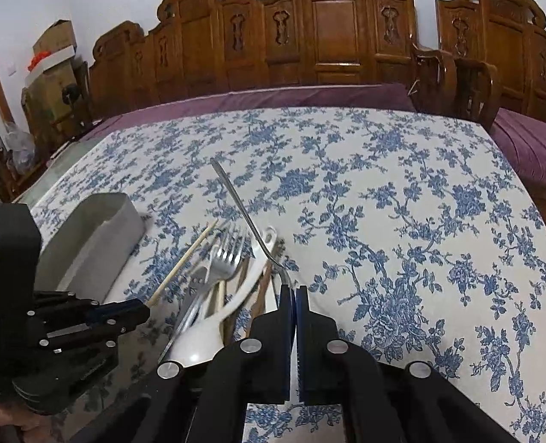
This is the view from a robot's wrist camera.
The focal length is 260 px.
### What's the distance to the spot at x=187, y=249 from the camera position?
29.0 centimetres

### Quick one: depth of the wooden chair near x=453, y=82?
43.4 centimetres

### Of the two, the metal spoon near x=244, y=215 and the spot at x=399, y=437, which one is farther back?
the metal spoon near x=244, y=215

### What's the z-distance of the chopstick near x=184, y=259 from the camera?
27.6 centimetres

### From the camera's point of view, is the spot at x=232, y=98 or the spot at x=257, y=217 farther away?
the spot at x=232, y=98

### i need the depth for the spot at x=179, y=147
50.7 centimetres

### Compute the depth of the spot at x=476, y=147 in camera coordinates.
35.3 centimetres

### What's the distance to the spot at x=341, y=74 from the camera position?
99.1 centimetres

